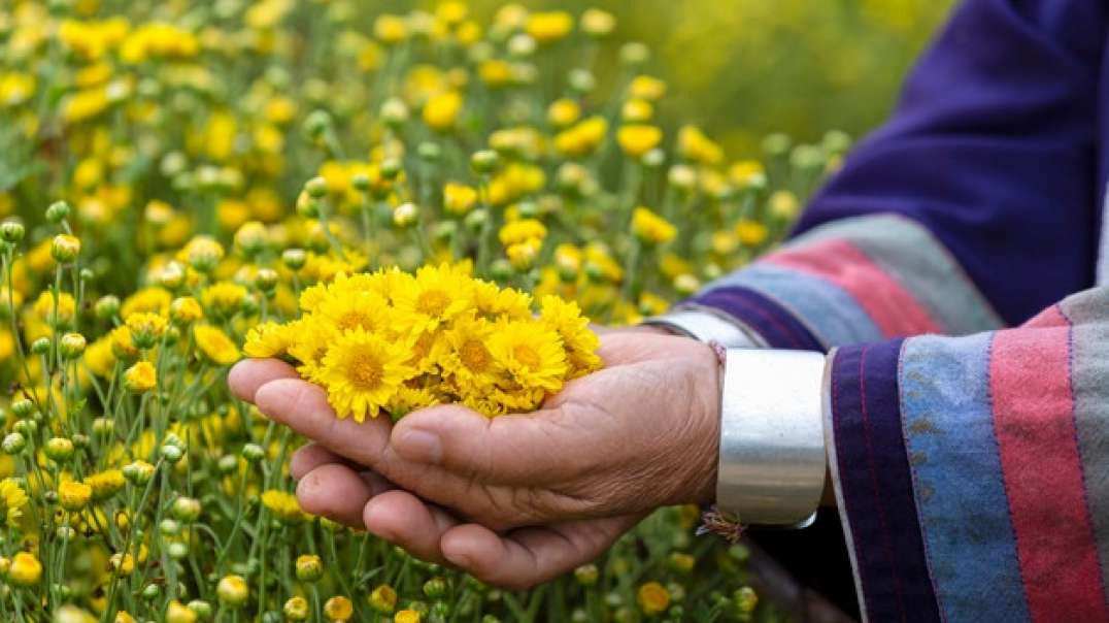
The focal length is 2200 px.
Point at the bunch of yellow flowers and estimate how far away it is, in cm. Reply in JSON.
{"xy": [432, 341], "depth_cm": 82.4}
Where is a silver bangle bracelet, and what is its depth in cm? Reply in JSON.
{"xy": [772, 437], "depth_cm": 83.7}
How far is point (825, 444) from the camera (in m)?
0.83
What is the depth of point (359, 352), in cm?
80.0
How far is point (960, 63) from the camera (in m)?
1.15
